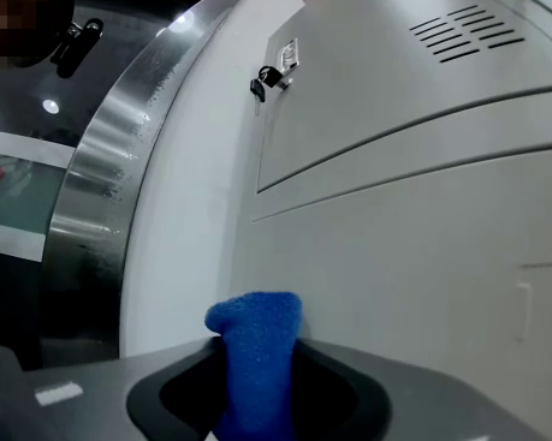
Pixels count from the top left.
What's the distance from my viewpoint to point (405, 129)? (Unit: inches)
About 3.6 in
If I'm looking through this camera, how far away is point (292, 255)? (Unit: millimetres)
About 128 mm
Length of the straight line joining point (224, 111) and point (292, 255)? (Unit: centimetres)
About 28.0 cm
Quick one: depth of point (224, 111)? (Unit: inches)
About 11.2 in
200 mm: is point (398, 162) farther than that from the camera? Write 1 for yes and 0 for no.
0
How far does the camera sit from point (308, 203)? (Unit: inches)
About 5.2 in
